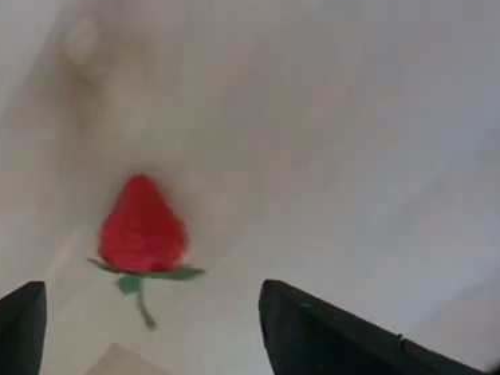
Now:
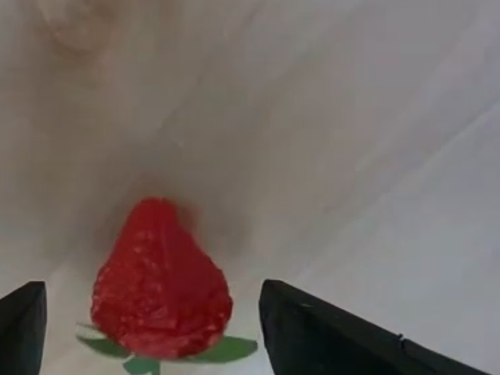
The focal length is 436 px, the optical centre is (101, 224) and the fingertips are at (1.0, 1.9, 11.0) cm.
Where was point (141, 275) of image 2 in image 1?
[129, 222]
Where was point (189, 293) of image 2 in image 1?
[159, 233]
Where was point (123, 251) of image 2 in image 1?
[119, 207]
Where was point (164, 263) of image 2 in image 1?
[143, 214]
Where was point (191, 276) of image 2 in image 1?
[160, 222]
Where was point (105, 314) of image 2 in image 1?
[105, 246]
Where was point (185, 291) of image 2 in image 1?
[156, 231]
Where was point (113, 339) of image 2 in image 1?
[110, 263]
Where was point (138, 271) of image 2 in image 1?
[127, 219]
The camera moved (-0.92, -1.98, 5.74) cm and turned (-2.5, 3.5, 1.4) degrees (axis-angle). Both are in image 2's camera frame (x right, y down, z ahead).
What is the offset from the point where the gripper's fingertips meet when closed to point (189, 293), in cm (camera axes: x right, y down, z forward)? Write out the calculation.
In image 1: (159, 233)
Lens distortion: small
Corrected for the turn = (159, 233) rotated by (2.5, -3.5, -1.4) degrees = (132, 213)
Disparity in y = 213 − 293 = -80 px
Pixels from centre = 213 − 224 = -11 px
Depth = (focal length × move down − pixels from centre × move ahead) / disparity = (436 × (-1.98) − (-11) × 5.74) / (-80) = (-863.28 − (-63.14)) / (-80) = -800.14 / (-80) = 10.0 cm
Right of the camera = (x − centre x) × depth / focal length = (189 − 101) × 10.0 / 436 = 2.0 cm
Down from the camera = (y − centre y) × depth / focal length = (293 − 224) × 10.0 / 436 = 1.6 cm
Offset = (right, down, depth) − fingertips = (2.0, 1.6, 10.0) − (1.0, 1.9, 11.0) = (1.0, -0.3, -1.0) cm
Between the fingers? yes
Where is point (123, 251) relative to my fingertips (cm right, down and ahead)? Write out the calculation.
In image 1: (119, 207)
Lens distortion: small
Corrected for the turn = (119, 207) rotated by (2.5, -3.5, -1.4) degrees = (92, 188)
Disparity in y = 188 − 251 = -63 px
Pixels from centre = 188 − 224 = -36 px
Depth = (focal length × move down − pixels from centre × move ahead) / disparity = (436 × (-1.98) − (-36) × 5.74) / (-63) = (-863.28 − (-206.64)) / (-63) = -656.64 / (-63) = 10.4 cm
Right of the camera = (x − centre x) × depth / focal length = (123 − 101) × 10.4 / 436 = 0.5 cm
Down from the camera = (y − centre y) × depth / focal length = (251 − 224) × 10.4 / 436 = 0.6 cm
Offset = (right, down, depth) − fingertips = (0.5, 0.6, 10.4) − (1.0, 1.9, 11.0) = (-0.5, -1.3, -0.6) cm
Between the fingers? maybe
